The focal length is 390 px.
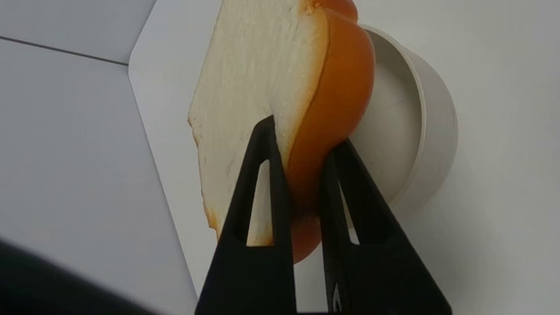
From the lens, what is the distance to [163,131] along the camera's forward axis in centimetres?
45.2

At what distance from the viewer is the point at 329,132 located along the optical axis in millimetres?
98

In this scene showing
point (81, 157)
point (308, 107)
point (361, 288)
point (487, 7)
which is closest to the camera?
point (361, 288)

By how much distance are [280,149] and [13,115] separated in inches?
15.56

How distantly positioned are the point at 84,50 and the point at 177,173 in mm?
228

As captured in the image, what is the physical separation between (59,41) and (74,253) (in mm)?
283

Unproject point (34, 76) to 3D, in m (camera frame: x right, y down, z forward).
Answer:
(-0.282, -0.092, 0.431)

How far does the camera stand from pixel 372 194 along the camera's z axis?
0.090m

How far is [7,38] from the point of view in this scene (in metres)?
0.437

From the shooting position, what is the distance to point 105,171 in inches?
16.28

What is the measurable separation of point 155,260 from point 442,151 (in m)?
0.297

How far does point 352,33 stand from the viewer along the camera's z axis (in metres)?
0.095

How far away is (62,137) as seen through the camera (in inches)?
15.99

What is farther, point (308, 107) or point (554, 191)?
point (554, 191)

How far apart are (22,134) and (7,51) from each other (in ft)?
0.410

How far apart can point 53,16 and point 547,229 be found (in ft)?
1.682

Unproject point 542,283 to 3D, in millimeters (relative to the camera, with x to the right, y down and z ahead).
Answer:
(120, 57, 189)

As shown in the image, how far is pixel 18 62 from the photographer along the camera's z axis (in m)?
0.429

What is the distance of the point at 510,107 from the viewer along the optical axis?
0.652 feet

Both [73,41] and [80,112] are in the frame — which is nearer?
[80,112]

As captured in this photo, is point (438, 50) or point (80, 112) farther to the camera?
point (80, 112)

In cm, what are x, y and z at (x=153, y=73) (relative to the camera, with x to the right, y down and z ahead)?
(-16.0, -10.5, 48.1)

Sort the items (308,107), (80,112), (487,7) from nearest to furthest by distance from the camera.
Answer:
(308,107), (487,7), (80,112)
